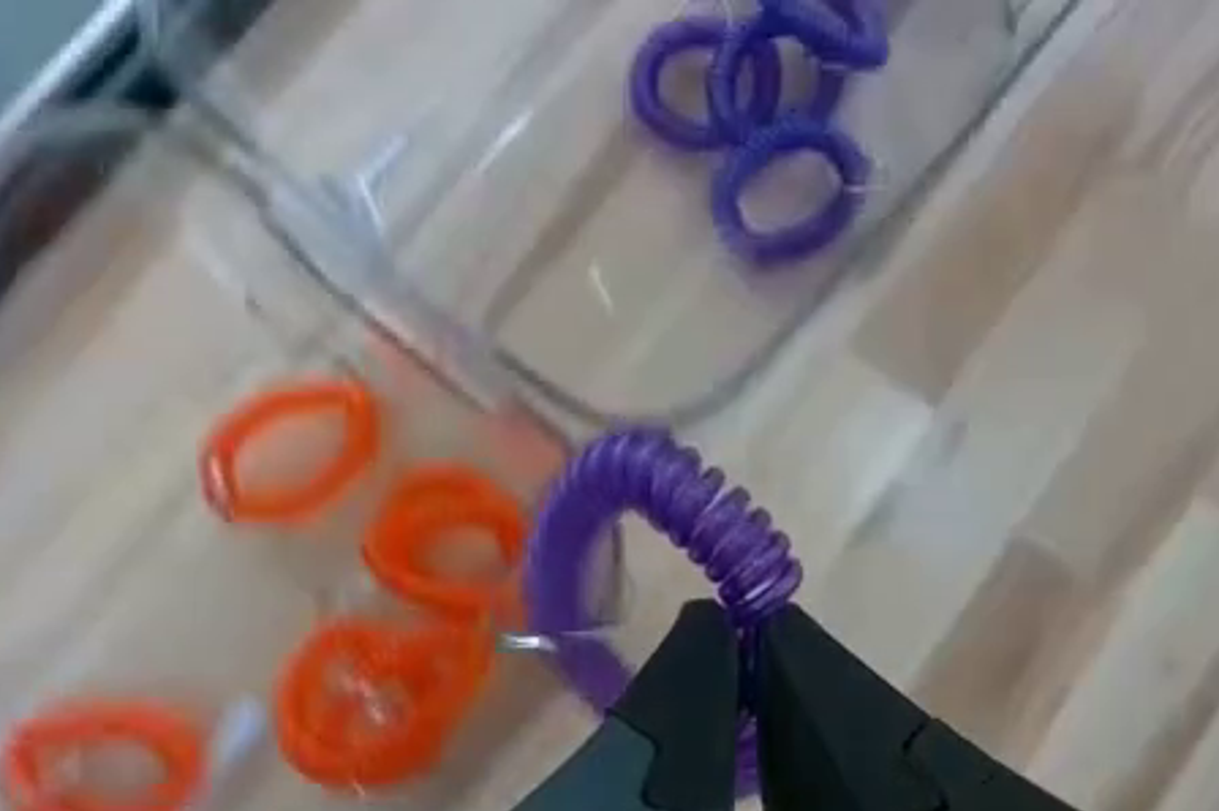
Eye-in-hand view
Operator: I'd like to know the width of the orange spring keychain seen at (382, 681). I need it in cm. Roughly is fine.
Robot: Something like 6 cm.
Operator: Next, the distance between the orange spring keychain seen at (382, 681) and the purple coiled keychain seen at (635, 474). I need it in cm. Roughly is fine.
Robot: roughly 18 cm
